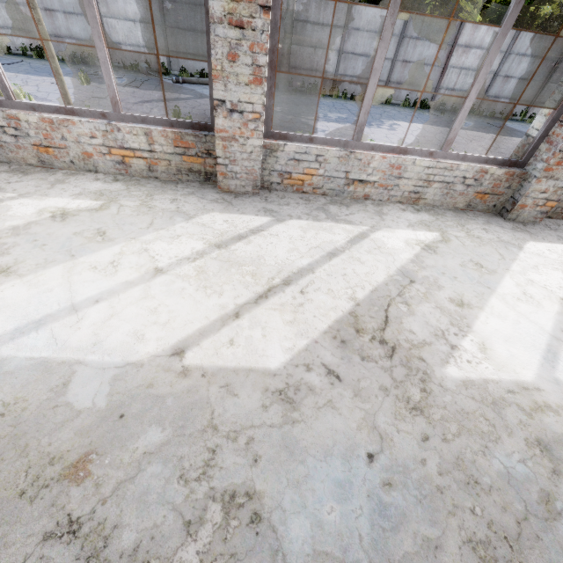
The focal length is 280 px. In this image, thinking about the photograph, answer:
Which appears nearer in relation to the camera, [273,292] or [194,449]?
[194,449]

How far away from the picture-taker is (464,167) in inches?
161

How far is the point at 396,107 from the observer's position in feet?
50.0

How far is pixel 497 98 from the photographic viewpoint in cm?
1616

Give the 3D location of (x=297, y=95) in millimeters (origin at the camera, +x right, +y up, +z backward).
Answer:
(850, 9718, -14703)

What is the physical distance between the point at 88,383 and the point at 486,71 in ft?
17.1

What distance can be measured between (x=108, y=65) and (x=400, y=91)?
17.4m

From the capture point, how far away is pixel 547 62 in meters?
15.0

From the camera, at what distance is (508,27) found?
311 centimetres

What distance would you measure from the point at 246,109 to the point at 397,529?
4030 mm

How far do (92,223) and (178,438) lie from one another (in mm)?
2697

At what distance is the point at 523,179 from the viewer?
13.8 feet

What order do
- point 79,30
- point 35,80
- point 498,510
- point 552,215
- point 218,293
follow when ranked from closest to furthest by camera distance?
point 498,510 < point 218,293 < point 552,215 < point 35,80 < point 79,30

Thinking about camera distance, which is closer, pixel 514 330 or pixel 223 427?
pixel 223 427

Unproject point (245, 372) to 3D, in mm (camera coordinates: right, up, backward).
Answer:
(-273, -697, -2156)

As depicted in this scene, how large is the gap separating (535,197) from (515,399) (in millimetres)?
3514

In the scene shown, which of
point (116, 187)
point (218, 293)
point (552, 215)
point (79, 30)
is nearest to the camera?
point (218, 293)

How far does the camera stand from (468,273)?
11.1ft

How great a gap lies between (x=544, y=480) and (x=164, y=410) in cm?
256

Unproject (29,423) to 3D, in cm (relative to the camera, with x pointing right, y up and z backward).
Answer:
(-157, -89, -175)

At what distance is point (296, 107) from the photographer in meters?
12.8

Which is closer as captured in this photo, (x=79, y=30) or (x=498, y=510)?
(x=498, y=510)

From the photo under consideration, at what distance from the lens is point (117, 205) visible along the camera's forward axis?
3.56 meters
